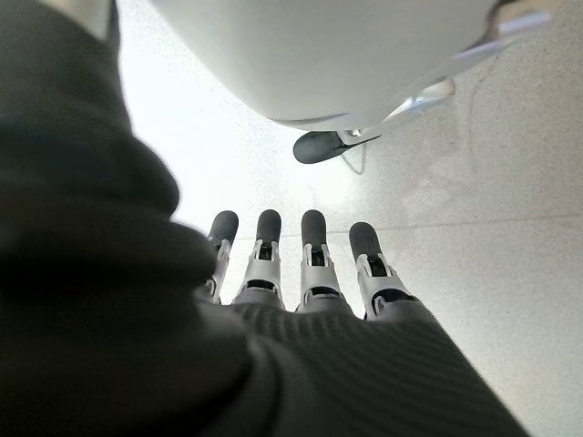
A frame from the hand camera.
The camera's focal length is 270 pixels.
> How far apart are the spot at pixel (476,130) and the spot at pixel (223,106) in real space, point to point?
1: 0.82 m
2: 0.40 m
2
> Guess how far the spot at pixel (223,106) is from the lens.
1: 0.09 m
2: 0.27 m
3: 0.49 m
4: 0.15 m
3
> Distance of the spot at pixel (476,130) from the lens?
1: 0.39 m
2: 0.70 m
1
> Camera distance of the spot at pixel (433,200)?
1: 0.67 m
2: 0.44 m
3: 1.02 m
2
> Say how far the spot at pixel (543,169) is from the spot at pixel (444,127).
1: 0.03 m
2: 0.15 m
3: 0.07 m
2
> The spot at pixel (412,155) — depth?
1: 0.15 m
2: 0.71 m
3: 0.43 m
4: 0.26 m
3
